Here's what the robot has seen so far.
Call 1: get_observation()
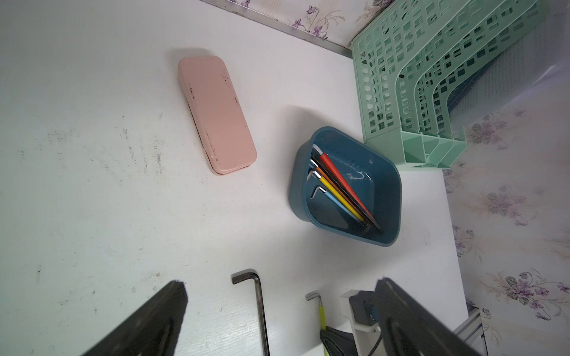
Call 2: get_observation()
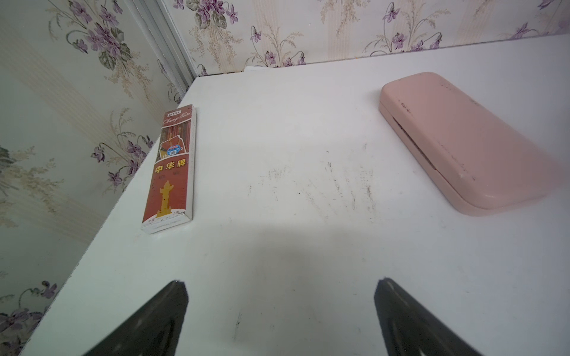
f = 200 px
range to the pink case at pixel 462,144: 176 millimeters
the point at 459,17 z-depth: 322 millimeters
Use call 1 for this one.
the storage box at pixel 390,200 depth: 426 millimeters
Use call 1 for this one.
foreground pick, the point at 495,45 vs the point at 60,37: the point at 60,37
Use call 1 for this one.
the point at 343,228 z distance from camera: 409 millimeters
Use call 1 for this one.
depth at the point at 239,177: 323 millimeters
